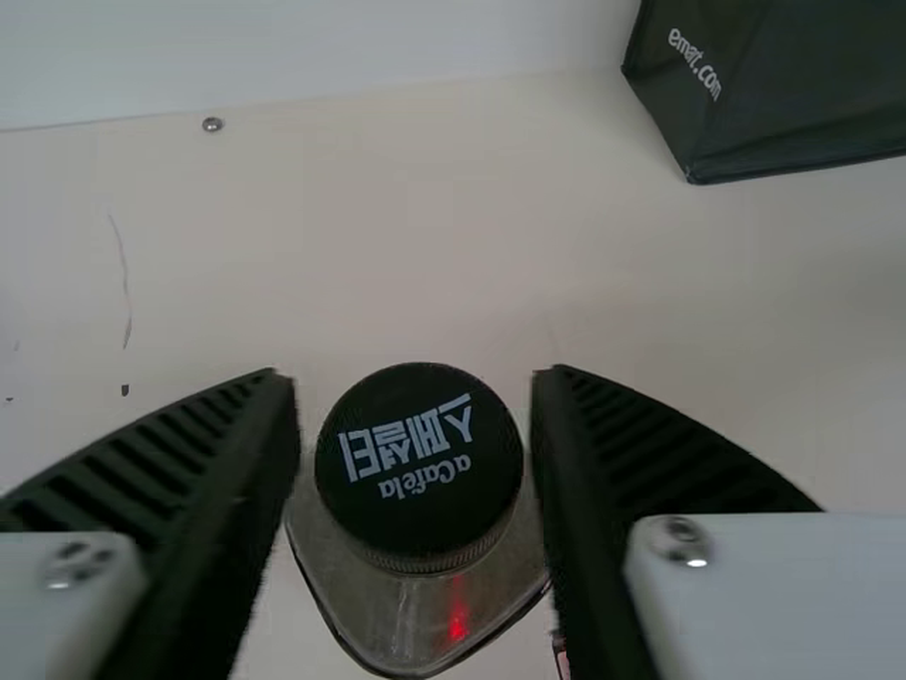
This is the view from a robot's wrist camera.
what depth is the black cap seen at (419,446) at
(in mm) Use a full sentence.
The black cap seen at (419,446) sits 104 millimeters from the camera.
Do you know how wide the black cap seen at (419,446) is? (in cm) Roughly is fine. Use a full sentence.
The black cap seen at (419,446) is approximately 4 centimeters in width.
